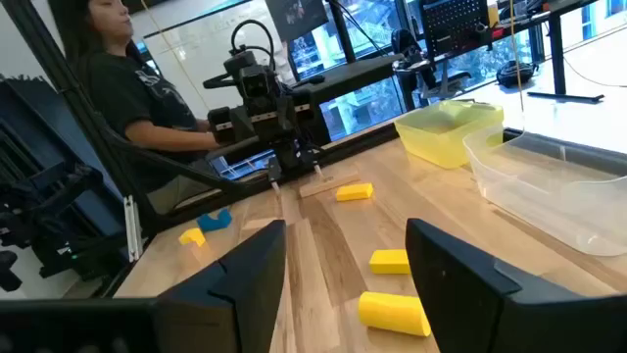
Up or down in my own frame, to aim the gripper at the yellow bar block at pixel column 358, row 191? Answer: Shift down.
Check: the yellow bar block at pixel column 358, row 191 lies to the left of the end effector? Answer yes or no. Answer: No.
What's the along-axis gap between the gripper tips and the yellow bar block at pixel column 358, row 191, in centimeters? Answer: Something like 41.1 cm.
